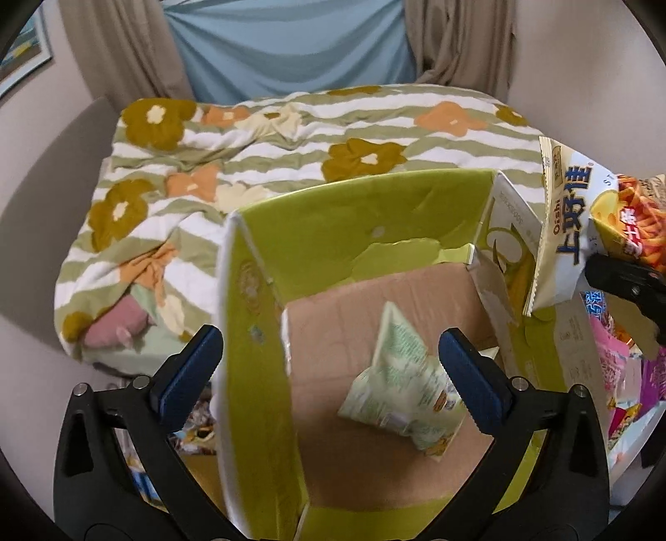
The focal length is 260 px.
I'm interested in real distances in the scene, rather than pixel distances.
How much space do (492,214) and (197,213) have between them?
1.956ft

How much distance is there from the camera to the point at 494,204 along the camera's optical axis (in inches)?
8.41

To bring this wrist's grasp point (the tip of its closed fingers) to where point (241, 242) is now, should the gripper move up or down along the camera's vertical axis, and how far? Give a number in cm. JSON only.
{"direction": "up", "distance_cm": 4.4}

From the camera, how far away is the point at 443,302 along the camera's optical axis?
25.3 centimetres

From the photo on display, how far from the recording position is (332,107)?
83.1 centimetres

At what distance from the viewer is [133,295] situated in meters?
0.464

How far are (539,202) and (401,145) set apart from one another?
0.453 metres

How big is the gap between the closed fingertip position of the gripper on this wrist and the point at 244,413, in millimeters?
85

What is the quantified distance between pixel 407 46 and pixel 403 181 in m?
1.345

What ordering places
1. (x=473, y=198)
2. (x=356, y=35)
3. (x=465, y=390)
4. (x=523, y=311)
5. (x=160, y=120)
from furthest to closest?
(x=356, y=35)
(x=160, y=120)
(x=473, y=198)
(x=523, y=311)
(x=465, y=390)

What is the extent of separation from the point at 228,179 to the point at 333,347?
0.630 metres

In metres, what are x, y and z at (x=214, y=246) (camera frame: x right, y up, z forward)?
(-0.245, 0.016, 0.501)

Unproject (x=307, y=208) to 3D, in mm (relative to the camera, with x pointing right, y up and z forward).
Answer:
(-19, 37, 207)

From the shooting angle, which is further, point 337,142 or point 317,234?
point 337,142

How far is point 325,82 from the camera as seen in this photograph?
116.0 centimetres

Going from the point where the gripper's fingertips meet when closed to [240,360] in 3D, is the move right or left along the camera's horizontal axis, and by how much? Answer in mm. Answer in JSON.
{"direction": "left", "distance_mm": 60}

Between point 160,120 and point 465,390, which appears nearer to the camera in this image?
point 465,390

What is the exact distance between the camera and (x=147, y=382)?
6.1 cm

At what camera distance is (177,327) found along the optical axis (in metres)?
0.456

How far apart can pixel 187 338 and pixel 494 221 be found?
567 mm

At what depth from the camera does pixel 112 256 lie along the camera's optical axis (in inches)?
18.02

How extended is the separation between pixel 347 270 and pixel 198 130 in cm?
78.7

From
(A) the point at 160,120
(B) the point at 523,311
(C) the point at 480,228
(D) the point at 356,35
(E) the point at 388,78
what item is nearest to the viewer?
(B) the point at 523,311

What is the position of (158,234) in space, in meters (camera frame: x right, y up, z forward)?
(-0.430, 0.048, 0.533)

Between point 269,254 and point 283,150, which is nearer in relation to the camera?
point 269,254

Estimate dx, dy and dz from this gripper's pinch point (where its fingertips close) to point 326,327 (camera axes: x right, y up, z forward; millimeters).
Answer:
(-5, -39, 124)

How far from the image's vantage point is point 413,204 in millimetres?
223
